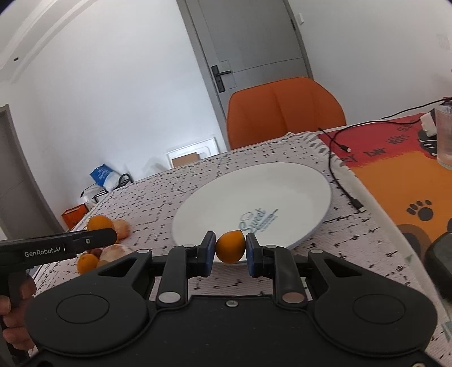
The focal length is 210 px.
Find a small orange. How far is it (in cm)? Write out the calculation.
Location: (229, 247)
Endpoints: (227, 232), (233, 263)
Span in the image = √((233 - 227)² + (263 - 232)²) = 32 px
Real span ≈ 2.0 cm
Distance from the camera = focal length × real span / span in the image = 210 × 2.0 / 32 = 13.1 cm
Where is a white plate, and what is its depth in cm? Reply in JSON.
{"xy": [281, 201], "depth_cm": 28.9}
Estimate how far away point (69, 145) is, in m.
1.808
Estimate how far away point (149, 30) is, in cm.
134.9
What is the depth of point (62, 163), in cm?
189.4
